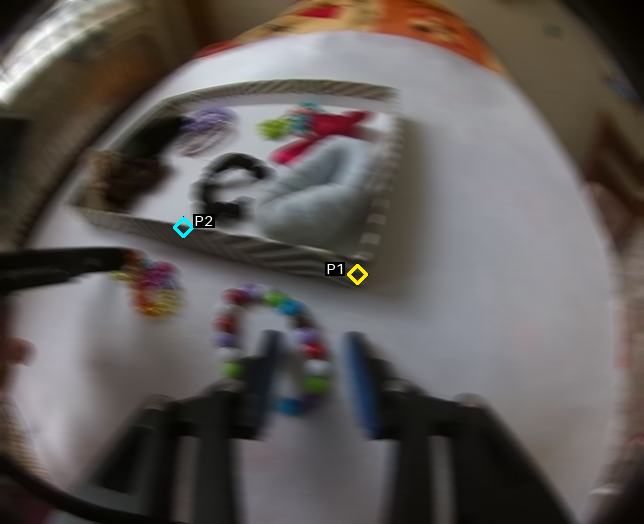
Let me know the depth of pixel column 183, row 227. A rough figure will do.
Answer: About 13 centimetres
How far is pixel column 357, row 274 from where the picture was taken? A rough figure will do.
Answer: About 12 centimetres
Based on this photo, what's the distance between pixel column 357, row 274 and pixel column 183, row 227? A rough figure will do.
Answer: About 10 centimetres
